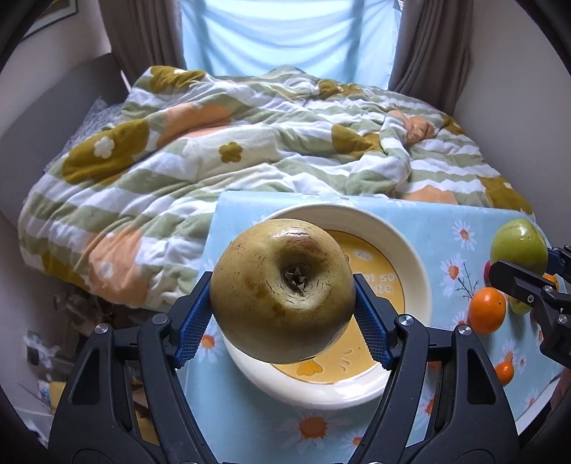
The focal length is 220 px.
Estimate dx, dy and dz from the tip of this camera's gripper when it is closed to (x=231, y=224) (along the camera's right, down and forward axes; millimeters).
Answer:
(-64, -27, 130)

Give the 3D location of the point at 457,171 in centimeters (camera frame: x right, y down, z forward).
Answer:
(63.1, -17.0, 60.5)

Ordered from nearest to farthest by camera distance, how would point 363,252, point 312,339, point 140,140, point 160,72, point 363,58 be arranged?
point 312,339
point 363,252
point 140,140
point 160,72
point 363,58

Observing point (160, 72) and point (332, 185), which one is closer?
point (332, 185)

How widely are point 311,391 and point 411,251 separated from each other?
164 millimetres

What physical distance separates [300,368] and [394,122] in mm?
783

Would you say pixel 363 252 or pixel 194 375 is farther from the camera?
pixel 363 252

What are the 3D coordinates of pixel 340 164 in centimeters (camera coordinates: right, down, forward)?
(16.0, -15.3, 60.5)

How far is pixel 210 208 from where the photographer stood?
1.602 feet

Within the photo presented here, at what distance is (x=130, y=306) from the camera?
43.8cm

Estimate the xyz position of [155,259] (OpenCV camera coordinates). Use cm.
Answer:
(-28.4, 9.2, 42.1)

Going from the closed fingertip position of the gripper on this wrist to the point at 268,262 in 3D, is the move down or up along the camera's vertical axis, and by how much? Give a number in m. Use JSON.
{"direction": "up", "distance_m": 0.018}

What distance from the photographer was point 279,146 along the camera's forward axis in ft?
1.998

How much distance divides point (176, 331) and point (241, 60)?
1464 mm

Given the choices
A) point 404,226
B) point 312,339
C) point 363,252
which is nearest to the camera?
point 312,339

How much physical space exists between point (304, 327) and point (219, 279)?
1.52 inches

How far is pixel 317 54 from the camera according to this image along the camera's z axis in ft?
3.473

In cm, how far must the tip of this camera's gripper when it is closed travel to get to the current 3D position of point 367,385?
12.7

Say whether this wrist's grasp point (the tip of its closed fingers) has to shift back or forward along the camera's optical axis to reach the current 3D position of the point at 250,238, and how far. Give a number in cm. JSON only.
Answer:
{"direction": "back", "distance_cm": 4.2}

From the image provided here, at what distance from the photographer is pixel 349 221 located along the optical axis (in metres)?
0.235

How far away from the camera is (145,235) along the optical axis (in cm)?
45.9

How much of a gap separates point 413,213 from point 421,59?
123.6 centimetres

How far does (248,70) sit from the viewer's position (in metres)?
1.145

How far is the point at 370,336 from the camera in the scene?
7.7 cm

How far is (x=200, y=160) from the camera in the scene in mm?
566

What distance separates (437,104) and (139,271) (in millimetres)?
1719

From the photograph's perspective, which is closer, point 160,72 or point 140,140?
point 140,140
